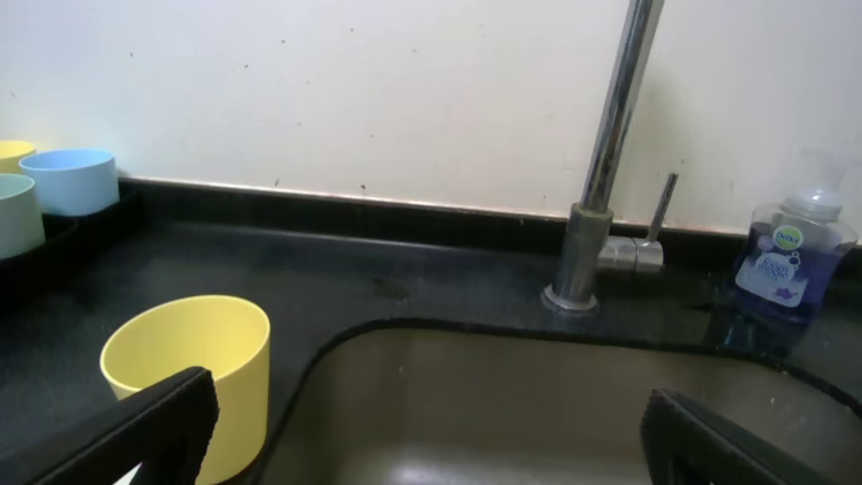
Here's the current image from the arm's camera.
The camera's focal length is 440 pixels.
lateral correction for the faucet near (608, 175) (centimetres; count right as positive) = +14.5
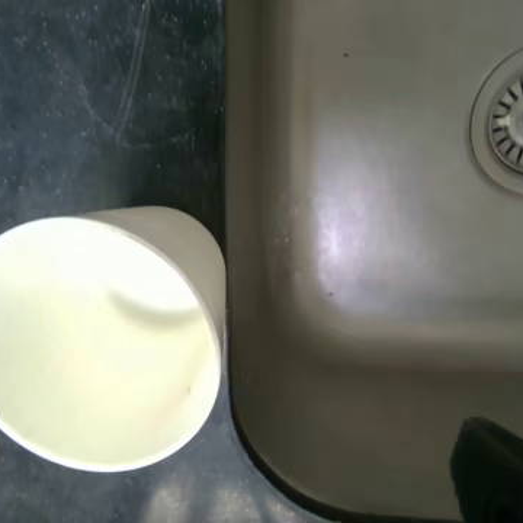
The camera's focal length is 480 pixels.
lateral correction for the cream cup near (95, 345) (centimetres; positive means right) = -4.9
